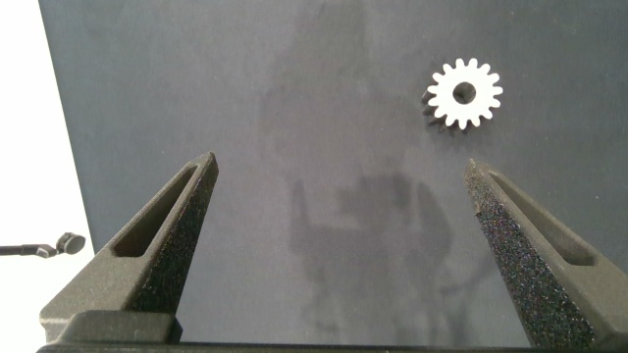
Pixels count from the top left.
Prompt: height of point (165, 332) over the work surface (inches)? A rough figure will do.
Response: approx. 9 in

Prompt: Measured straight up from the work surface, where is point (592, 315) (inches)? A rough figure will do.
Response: approx. 8 in

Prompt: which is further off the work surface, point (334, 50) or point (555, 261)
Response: point (555, 261)

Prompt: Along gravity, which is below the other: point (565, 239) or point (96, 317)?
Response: point (565, 239)

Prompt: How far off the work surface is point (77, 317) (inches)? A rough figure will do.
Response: approx. 9 in

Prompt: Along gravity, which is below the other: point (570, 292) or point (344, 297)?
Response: point (344, 297)

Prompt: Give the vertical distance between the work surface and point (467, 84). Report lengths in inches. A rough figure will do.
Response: approx. 1 in

